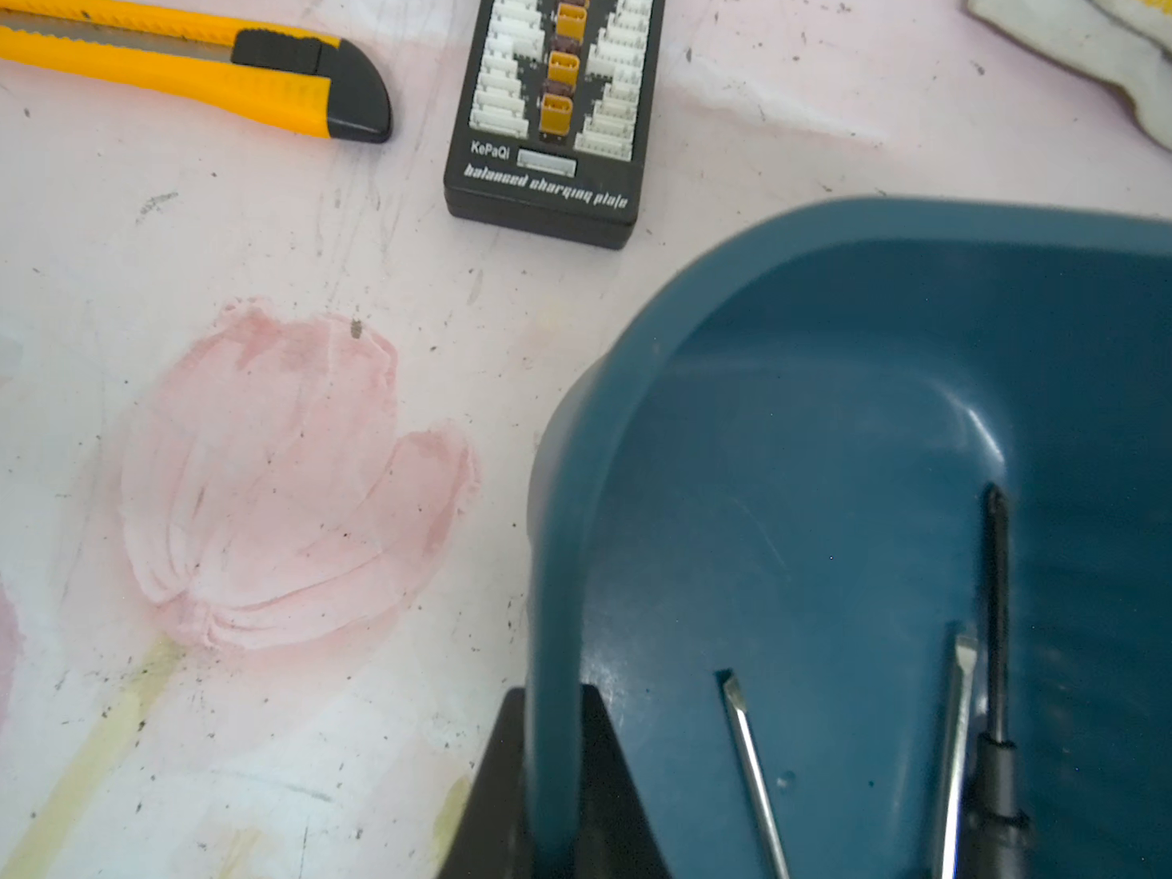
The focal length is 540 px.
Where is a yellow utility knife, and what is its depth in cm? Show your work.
Pixel: (292, 77)
Opposite edges: (155, 90), (174, 10)
Span in pixels = √((174 − 155)² + (90 − 10)²) = 82 px
True span ≈ 2.7 cm
Distance from the camera = focal length × true span / span in pixels = 540 × 2.7 / 82 = 17.8 cm
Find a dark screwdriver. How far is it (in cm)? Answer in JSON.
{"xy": [995, 824], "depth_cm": 15.2}
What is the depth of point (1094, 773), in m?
0.143
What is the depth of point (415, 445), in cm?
18.1
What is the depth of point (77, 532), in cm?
17.0
